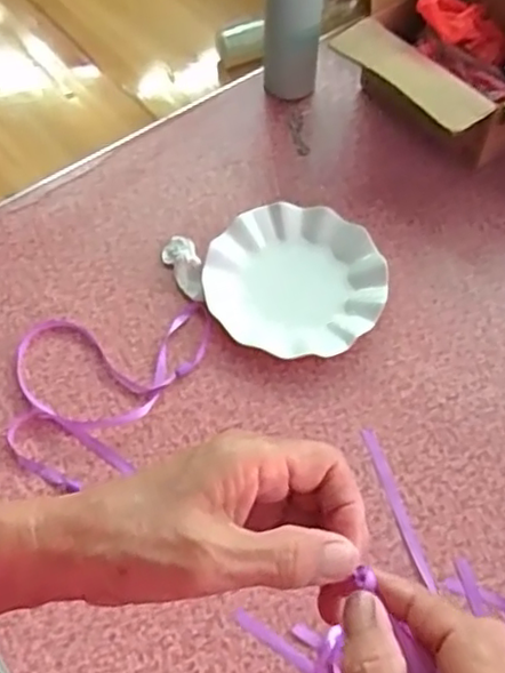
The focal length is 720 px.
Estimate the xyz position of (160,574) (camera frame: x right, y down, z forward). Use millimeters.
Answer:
(-34, 89, 277)

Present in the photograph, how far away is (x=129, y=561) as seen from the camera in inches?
10.96

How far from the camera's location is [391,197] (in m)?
0.818

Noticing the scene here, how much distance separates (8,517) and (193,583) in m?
0.084

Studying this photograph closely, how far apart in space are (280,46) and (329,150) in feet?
0.429

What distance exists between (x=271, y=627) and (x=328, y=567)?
1.090 feet

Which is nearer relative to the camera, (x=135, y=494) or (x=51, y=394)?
(x=135, y=494)

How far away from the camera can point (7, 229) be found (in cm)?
79.2

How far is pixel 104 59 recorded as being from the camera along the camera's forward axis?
1.039 metres

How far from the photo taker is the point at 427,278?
29.77 inches

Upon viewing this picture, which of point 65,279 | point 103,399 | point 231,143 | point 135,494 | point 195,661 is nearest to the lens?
point 135,494

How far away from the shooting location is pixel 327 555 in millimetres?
291

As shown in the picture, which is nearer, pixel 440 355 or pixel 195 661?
pixel 195 661

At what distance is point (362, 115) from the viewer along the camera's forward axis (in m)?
0.880

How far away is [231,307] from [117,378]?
0.129 metres

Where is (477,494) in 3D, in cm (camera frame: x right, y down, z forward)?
(20.1, 14.1, 64.4)

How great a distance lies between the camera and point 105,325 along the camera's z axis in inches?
28.85

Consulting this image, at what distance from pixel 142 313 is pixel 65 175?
0.209 m

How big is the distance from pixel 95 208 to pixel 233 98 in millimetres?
232

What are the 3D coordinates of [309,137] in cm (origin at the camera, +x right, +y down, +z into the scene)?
(6.8, -24.0, 86.2)

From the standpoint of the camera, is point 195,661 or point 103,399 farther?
point 103,399

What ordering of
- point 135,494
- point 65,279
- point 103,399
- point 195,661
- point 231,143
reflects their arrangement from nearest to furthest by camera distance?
point 135,494 < point 195,661 < point 103,399 < point 65,279 < point 231,143

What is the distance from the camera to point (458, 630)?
270mm
